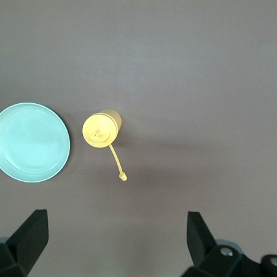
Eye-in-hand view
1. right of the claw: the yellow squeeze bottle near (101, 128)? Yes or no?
no
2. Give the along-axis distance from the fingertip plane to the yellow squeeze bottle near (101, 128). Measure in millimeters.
Looks like 263 millimeters.
